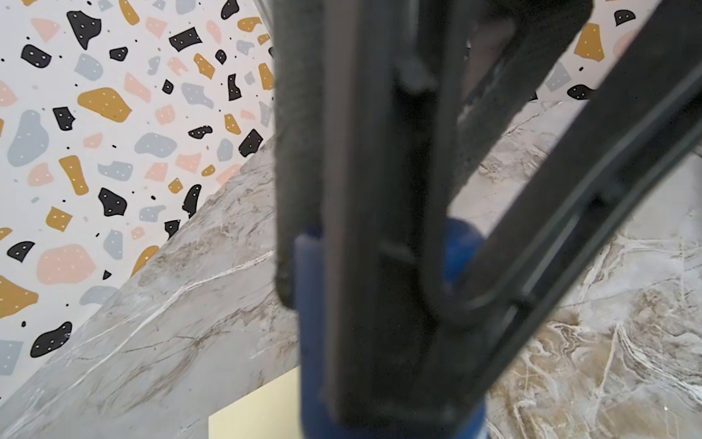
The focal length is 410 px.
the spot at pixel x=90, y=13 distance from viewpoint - 58.3 cm
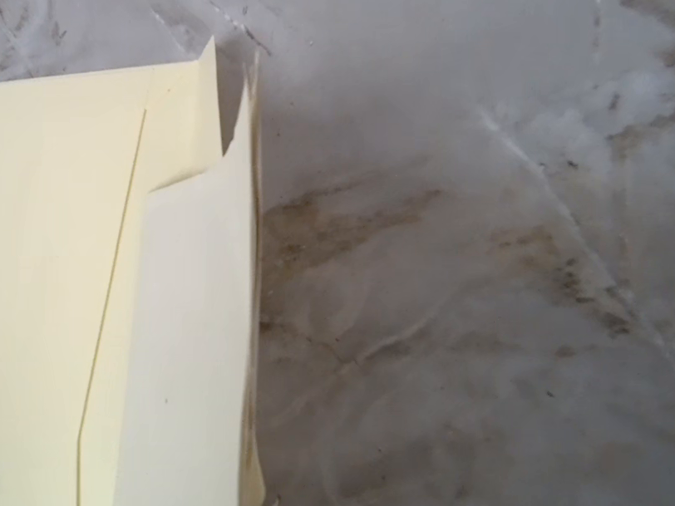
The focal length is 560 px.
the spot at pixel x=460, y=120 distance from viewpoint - 15.8 cm
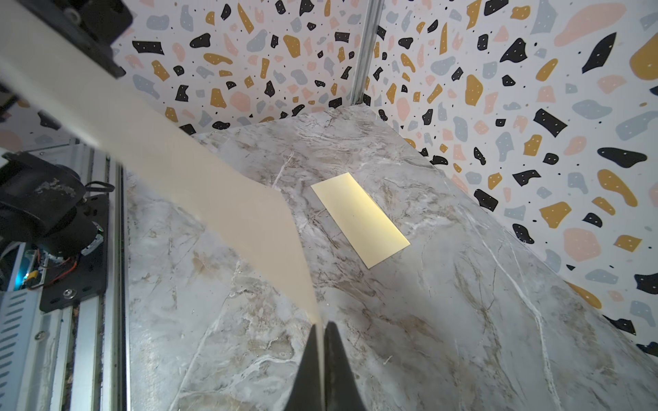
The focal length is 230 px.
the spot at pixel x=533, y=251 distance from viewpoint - 50.9 cm
